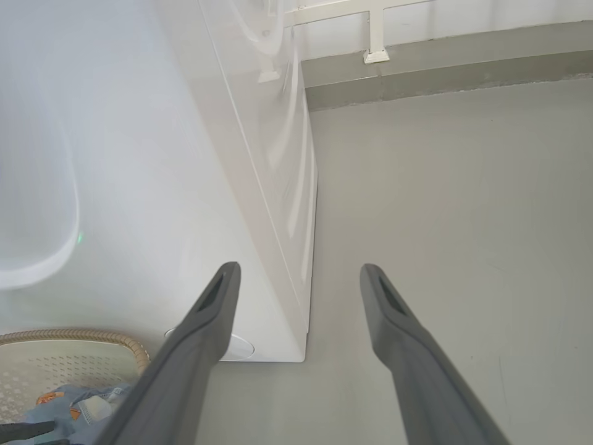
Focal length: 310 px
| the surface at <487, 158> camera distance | 59.8 centimetres |
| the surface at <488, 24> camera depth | 83.1 centimetres |
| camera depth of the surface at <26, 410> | 38.7 centimetres |
